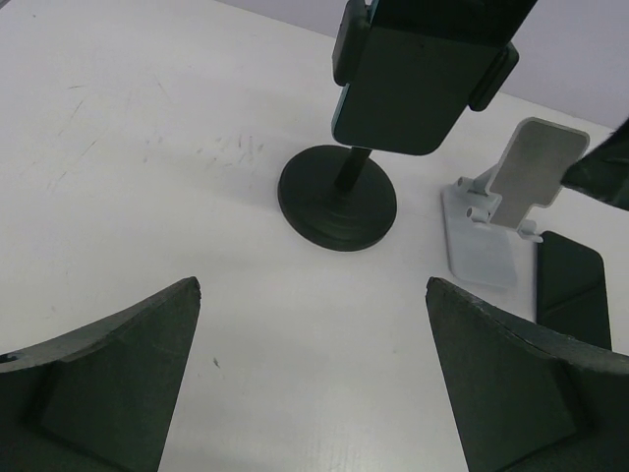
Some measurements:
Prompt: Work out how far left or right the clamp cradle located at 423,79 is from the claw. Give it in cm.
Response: 5.6 cm to the right

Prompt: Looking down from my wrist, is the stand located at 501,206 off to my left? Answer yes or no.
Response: No

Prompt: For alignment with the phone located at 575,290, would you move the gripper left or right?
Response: Right

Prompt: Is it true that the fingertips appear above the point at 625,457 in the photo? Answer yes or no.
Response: Yes

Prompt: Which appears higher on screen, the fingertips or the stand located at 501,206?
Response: The stand located at 501,206

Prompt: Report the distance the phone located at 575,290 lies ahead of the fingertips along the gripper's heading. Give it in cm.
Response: Approx. 11.6 cm

